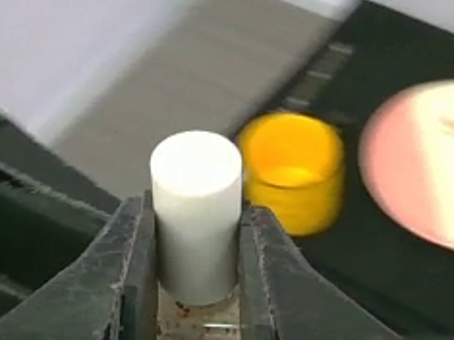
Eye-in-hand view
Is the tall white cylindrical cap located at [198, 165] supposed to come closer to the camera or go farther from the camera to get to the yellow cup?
farther
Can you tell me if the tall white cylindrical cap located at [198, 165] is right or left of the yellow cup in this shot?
left
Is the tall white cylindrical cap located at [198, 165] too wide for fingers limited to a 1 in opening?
no
